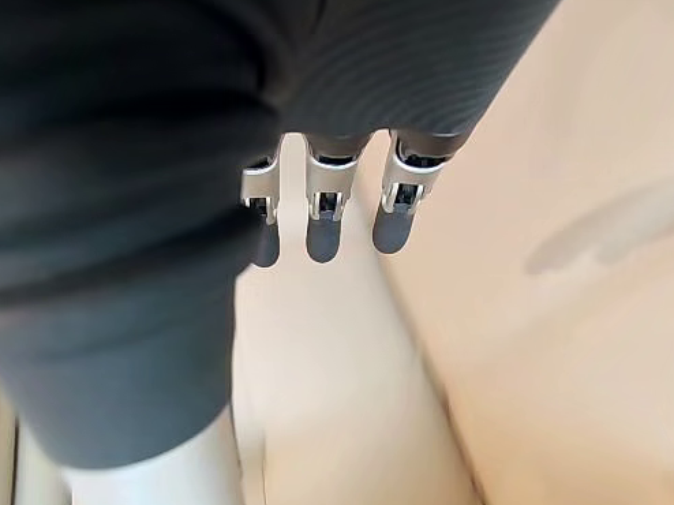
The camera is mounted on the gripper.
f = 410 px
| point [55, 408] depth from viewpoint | 57 mm |
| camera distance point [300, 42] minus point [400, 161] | -81 mm |
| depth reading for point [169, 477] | 68 mm |
